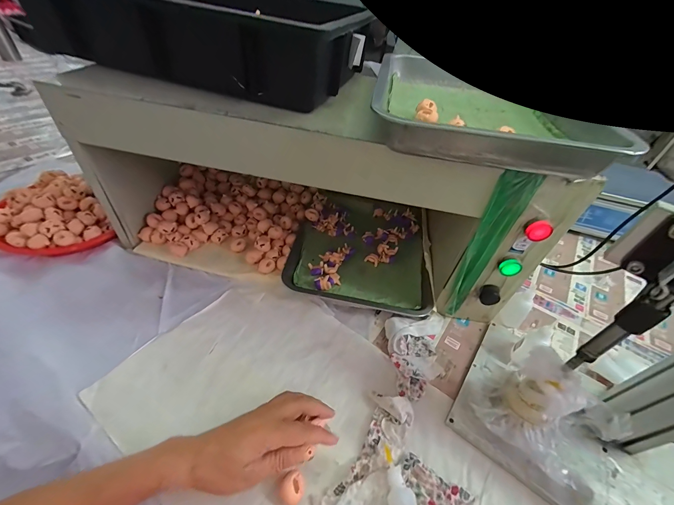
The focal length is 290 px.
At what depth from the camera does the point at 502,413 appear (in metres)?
0.377

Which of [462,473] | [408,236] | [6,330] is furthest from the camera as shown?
[408,236]

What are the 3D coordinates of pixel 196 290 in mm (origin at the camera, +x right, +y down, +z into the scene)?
(-234, 63, 489)

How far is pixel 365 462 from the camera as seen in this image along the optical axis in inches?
13.49

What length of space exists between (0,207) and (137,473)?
21.52 inches

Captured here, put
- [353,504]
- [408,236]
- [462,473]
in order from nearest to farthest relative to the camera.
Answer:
[353,504] < [462,473] < [408,236]

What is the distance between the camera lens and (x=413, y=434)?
1.221 feet

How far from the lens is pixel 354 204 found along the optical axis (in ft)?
2.198

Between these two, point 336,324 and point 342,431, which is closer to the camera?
point 342,431

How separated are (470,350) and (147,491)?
442 mm

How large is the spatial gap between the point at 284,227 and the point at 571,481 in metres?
0.550

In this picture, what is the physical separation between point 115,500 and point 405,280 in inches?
18.10

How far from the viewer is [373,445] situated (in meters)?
0.360

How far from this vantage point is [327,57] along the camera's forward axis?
0.352m

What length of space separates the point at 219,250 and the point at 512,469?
54.6 centimetres

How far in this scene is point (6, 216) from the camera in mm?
505

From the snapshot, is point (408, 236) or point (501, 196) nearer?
point (501, 196)

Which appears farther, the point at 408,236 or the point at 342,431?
the point at 408,236

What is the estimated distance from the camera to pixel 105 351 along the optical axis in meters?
0.413

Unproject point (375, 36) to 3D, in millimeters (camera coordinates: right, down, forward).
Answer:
(81, -457, 622)

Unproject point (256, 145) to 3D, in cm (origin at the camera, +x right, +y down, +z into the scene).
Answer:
(-9.8, -13.1, 35.9)

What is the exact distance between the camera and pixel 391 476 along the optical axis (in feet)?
1.054

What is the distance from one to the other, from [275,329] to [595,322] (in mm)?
563
